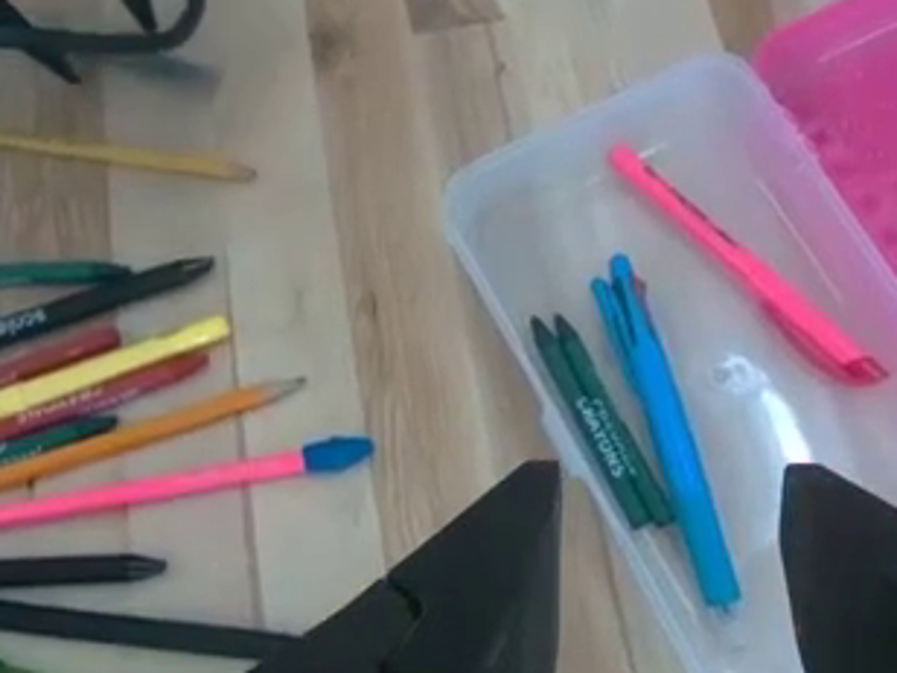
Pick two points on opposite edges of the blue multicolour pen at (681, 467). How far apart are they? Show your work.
Actual size ≈ 13.1 cm
Edge pixels: (609, 267), (731, 604)
Size in pixels = √((731 − 609)² + (604 − 267)²) = 358 px
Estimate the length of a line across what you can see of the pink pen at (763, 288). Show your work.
Actual size ≈ 13.5 cm
Edge pixels: (609, 154), (873, 383)
Size in pixels = √((873 − 609)² + (383 − 154)²) = 349 px
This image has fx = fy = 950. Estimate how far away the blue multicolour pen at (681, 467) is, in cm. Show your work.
Distance from the camera = focal length × actual size / size in pixels = 950 × 13.1 / 358 = 34.8 cm
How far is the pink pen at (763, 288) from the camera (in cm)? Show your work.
Distance from the camera = focal length × actual size / size in pixels = 950 × 13.5 / 349 = 36.7 cm
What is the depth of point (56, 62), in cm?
39.1
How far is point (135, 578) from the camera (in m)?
0.328
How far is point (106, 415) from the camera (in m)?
0.347
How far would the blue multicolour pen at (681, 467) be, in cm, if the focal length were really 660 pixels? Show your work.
Distance from the camera = focal length × actual size / size in pixels = 660 × 13.1 / 358 = 24.2 cm
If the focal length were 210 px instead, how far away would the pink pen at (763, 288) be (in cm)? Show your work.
Distance from the camera = focal length × actual size / size in pixels = 210 × 13.5 / 349 = 8.1 cm
